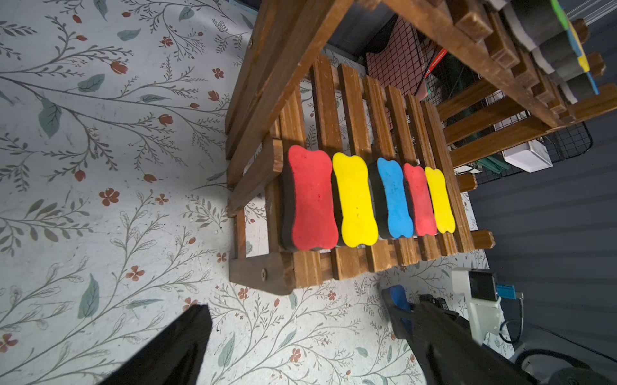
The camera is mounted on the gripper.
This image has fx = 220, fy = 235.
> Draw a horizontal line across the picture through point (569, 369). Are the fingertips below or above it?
The fingertips appear above point (569, 369) in the picture.
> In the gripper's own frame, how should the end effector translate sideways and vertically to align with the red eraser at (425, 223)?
To center the red eraser at (425, 223) on the tool axis, the gripper moves 11.3 centimeters right and 3.1 centimeters down.
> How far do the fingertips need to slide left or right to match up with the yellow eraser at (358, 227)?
Relative to the jaws, the side-to-side position of the yellow eraser at (358, 227) is 3.9 centimeters right.
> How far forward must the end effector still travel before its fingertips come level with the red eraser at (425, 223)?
Along the tool axis, the red eraser at (425, 223) sits beyond the tool tip by 11.0 centimeters.
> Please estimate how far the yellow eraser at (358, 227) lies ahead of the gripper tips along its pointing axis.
For the fingertips to be even with the yellow eraser at (358, 227), the arm must advance 7.3 centimeters.
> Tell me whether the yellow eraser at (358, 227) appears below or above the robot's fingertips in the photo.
The yellow eraser at (358, 227) appears above the robot's fingertips in the photo.
